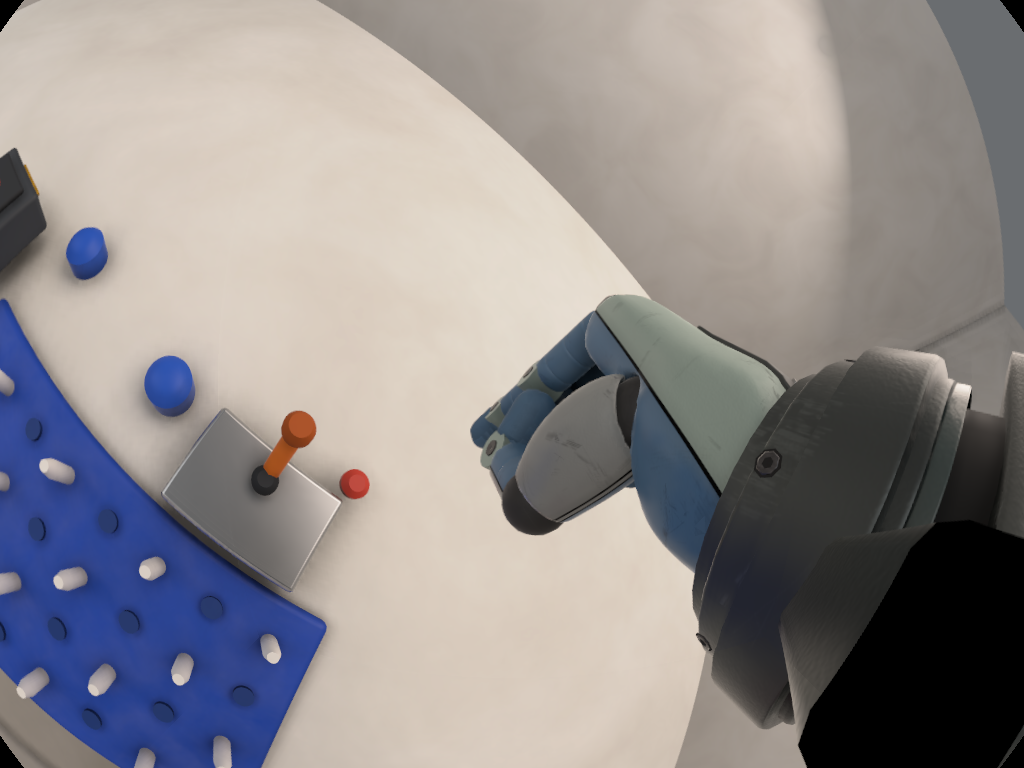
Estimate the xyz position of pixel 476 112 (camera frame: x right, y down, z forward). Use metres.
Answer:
(-0.169, -1.293, 1.453)

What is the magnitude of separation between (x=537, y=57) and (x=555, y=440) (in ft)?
5.896

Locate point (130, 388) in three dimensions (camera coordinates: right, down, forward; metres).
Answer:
(-0.359, 0.004, 0.221)

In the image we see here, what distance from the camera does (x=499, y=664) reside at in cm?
36.8

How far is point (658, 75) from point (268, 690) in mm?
1946

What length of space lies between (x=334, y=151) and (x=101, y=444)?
51.6 cm

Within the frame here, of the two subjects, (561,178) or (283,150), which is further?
(561,178)

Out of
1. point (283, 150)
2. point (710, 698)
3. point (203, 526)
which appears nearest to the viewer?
point (203, 526)

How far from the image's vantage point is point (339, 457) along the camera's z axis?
1.150 ft

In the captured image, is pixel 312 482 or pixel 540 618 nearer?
pixel 312 482

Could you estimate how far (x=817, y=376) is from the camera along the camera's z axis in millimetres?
42

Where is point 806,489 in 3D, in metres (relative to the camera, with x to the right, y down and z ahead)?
(0.031, 0.011, 0.030)

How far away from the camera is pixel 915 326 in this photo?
122.1 centimetres

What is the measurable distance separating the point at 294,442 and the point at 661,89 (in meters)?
1.725

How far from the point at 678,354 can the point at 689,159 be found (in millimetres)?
1739

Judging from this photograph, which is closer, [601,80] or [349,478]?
[349,478]

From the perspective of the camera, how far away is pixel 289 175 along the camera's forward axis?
1.325ft

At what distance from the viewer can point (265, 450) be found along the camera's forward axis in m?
0.269

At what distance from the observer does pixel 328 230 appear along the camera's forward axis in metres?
0.424

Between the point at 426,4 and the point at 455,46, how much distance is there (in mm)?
289

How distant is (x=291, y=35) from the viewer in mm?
473

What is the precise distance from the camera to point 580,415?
0.079 meters

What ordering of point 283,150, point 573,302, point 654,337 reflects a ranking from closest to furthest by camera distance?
point 654,337 < point 283,150 < point 573,302
